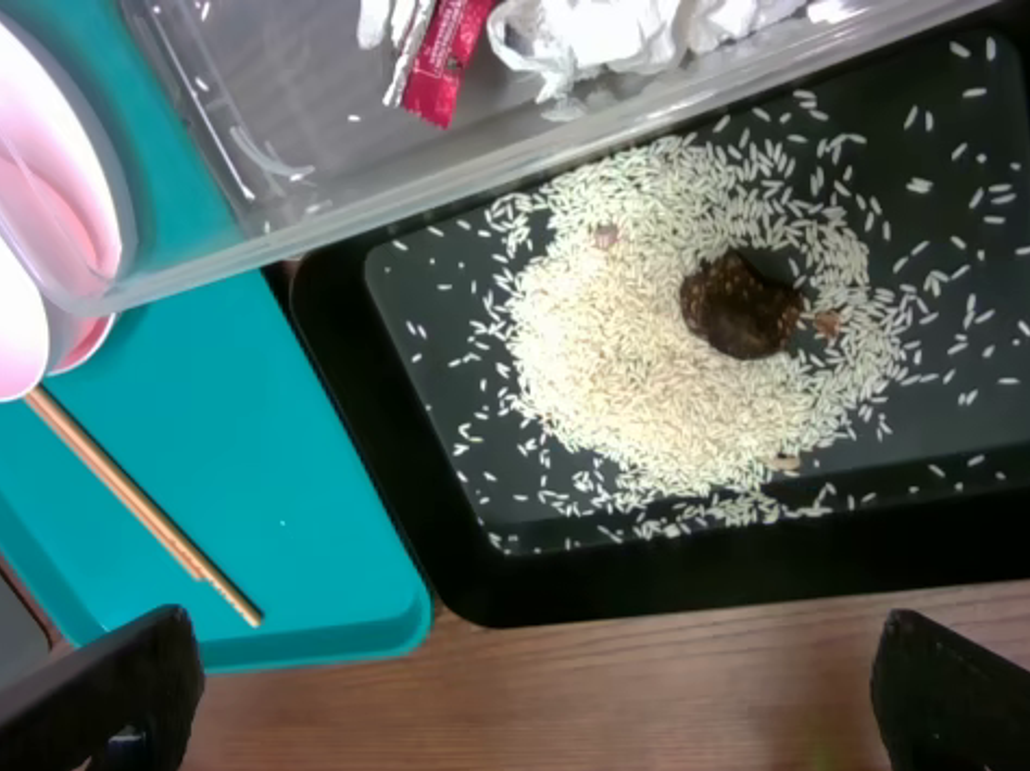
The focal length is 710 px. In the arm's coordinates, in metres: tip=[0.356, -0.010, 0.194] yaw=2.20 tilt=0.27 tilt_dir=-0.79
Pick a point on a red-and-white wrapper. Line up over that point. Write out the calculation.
Red-and-white wrapper: pixel (420, 98)
Spot straight below the gripper: (672, 253)
Gap right in the image ≈ -0.082 m
Gap up in the image ≈ 0.054 m
Image right, in the arm's axes = (cos(yaw), sin(yaw)) = (cos(2.20), sin(2.20)) = (-0.589, 0.808)
Image up, in the arm's axes = (-sin(yaw), cos(yaw)) = (-0.808, -0.589)
Move = gap right × image right + gap up × image up = -0.082 × (-0.589, 0.808) + 0.054 × (-0.808, -0.589) = (0.005, -0.098) m
New position = tip + move = (0.356, -0.010) + (0.005, -0.098) = (0.361, -0.108) m
Distance to move = √(0.005² + (-0.098)²) = 0.098 m
Lined up to begin with (within 0.02 m)? 0.098 ≥ 0.02, so no
